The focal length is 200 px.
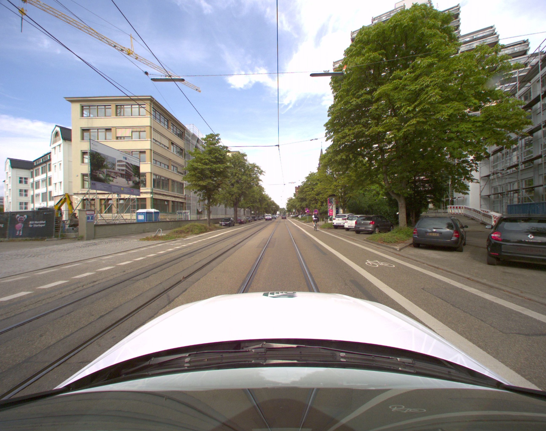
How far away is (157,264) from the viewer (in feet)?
21.6

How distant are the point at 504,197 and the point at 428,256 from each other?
2321 cm

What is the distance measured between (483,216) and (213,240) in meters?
23.0

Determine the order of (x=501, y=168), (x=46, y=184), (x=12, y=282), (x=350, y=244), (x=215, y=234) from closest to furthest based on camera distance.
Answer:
(x=12, y=282) → (x=350, y=244) → (x=215, y=234) → (x=501, y=168) → (x=46, y=184)

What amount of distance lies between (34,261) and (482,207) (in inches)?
1369

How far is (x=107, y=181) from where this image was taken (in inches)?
614

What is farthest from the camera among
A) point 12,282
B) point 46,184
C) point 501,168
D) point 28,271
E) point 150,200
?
point 46,184

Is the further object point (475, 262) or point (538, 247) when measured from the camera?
point (475, 262)

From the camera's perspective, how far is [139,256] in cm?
821

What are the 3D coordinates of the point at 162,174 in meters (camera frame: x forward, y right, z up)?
(37.33, -20.87, 7.08)

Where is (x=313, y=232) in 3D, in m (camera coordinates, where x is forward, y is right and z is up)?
(18.59, 3.30, -1.59)

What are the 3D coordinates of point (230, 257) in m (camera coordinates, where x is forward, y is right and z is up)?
(7.35, -1.67, -1.53)

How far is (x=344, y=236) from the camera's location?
14.8 meters

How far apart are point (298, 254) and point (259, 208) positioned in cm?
6930

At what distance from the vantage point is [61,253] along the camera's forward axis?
9376mm

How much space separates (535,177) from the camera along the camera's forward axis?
1547cm

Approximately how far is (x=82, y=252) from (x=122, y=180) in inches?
373

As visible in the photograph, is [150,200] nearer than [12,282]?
No

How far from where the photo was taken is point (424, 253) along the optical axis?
7.82 m

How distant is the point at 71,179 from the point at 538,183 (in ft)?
222

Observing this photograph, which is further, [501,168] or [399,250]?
[501,168]

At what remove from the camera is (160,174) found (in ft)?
121

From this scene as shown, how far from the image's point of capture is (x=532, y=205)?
1333 cm
